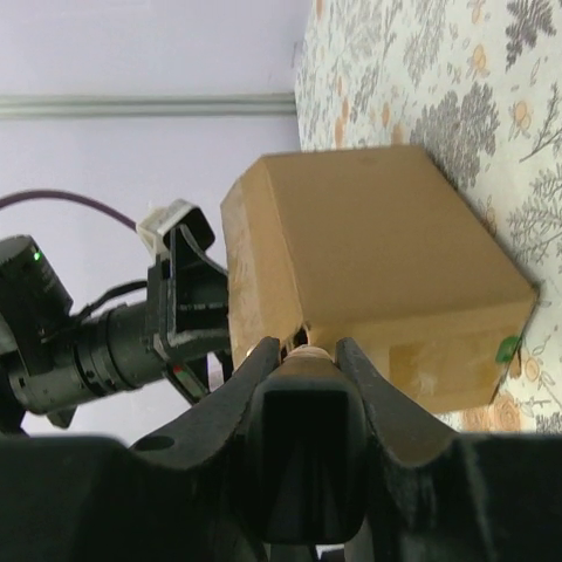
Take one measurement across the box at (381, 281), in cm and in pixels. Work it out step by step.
Physical span ≈ 16.3 cm
Endpoints: (229, 292), (519, 272)
Span in the image = sqrt((519 - 229)^2 + (292 - 272)^2) = 291 px
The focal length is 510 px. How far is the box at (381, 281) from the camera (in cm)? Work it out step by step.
Depth = focal length * physical span / span in the image = 510 * 16.3 / 291 = 28.6 cm
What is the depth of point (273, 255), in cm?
28.7
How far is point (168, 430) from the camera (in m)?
0.081
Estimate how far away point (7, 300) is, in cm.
30.1
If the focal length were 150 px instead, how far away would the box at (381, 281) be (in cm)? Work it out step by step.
Depth = focal length * physical span / span in the image = 150 * 16.3 / 291 = 8.4 cm
